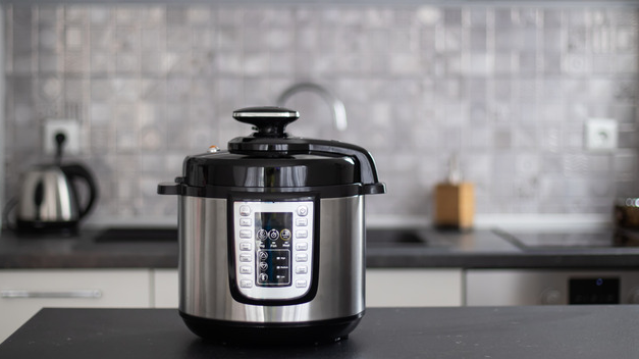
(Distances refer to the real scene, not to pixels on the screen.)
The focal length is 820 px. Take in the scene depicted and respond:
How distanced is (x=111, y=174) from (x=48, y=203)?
0.31 meters

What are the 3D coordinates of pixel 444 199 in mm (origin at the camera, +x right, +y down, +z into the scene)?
(404, 64, 2623)

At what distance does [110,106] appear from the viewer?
2.71 metres

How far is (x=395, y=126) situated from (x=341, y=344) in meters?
1.69

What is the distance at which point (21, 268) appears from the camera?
2172 mm

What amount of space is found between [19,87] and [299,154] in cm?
190

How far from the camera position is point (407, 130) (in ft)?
8.95

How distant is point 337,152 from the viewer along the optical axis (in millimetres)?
1101

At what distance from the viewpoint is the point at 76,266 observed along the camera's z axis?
2175 millimetres

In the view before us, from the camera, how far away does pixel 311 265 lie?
3.44ft

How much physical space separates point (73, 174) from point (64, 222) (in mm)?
153

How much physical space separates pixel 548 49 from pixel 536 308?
5.28ft

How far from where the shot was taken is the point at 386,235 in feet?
8.69

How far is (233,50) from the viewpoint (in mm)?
2705

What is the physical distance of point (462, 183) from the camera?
262cm

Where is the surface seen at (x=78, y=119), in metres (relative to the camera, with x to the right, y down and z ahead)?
(-0.79, -0.20, 2.70)

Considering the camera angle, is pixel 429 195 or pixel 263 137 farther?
pixel 429 195

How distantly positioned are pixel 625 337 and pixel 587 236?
144 cm

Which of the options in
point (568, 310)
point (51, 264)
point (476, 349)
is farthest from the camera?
point (51, 264)

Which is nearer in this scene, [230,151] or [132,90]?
[230,151]

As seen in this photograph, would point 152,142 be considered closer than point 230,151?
No

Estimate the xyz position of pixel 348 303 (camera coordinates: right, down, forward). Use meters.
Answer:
(0.04, 0.16, 1.08)

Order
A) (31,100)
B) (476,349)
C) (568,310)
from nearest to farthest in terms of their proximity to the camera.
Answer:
(476,349)
(568,310)
(31,100)
